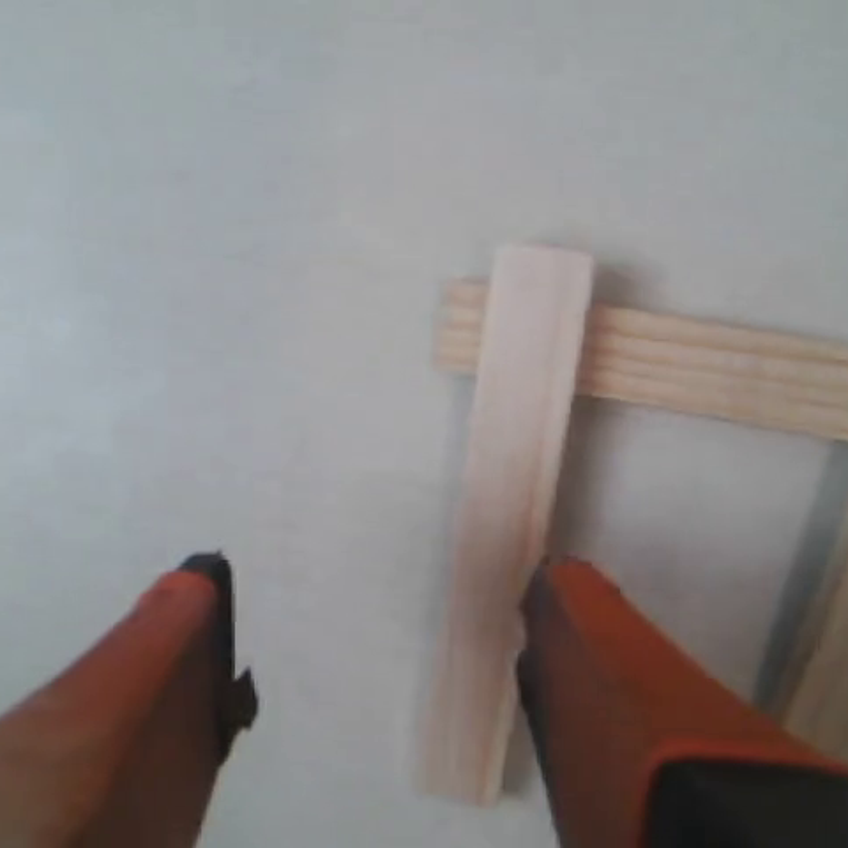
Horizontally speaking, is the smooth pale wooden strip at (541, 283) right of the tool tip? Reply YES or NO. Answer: YES
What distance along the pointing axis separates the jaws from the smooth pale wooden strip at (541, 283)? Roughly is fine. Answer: The remaining forward travel before the fingers are even with the smooth pale wooden strip at (541, 283) is 0.05m.
